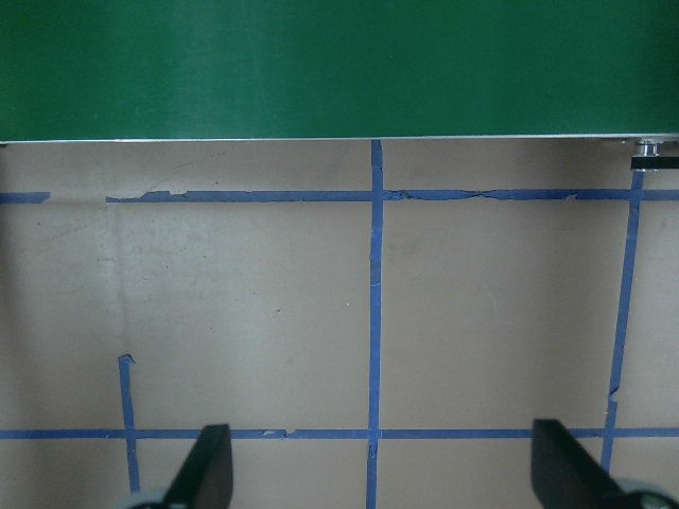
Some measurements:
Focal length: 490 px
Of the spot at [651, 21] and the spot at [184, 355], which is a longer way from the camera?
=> the spot at [184, 355]
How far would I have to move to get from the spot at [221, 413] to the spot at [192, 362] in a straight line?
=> 2.4 inches
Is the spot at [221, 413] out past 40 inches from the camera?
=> no
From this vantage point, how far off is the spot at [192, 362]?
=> 19.0 inches
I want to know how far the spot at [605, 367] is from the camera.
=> 19.1 inches
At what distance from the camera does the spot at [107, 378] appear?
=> 19.2 inches
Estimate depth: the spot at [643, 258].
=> 18.2 inches
